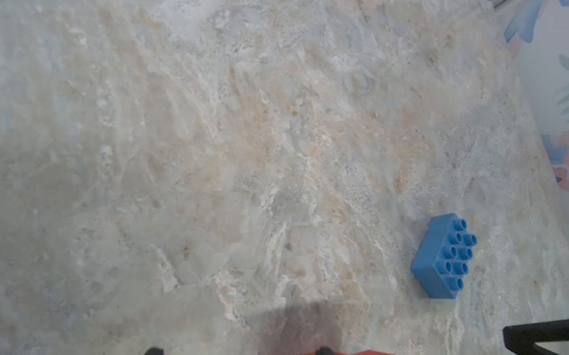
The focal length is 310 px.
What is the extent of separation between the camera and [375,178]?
27.1 centimetres

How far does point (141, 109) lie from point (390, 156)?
217 millimetres

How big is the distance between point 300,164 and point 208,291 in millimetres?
106

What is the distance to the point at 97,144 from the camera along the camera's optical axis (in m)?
0.147

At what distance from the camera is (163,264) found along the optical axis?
0.151 meters

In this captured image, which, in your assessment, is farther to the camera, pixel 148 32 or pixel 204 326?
pixel 148 32

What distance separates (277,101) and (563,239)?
456 mm

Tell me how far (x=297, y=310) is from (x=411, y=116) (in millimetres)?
227

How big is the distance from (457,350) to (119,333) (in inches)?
10.53

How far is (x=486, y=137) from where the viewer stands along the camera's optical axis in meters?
0.417

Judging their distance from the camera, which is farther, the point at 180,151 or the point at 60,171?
the point at 180,151

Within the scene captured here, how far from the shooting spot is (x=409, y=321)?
249 mm

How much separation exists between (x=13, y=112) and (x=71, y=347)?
105 millimetres

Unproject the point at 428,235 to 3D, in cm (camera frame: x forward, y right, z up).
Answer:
(28.6, 12.2, -4.8)

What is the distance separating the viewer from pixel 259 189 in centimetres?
19.9

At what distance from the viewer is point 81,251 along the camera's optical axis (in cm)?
13.0

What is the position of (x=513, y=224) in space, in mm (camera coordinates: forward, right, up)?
(393, 258, -51)

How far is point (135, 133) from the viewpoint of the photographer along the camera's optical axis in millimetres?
160

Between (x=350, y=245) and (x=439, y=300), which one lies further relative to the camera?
(x=439, y=300)

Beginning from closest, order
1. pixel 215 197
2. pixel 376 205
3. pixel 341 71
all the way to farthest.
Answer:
pixel 215 197 → pixel 376 205 → pixel 341 71

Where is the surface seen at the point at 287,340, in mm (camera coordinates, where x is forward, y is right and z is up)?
(181, 1, -91)

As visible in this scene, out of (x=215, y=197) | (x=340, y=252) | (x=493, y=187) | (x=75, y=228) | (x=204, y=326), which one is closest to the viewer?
(x=75, y=228)

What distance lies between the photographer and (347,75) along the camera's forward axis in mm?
289
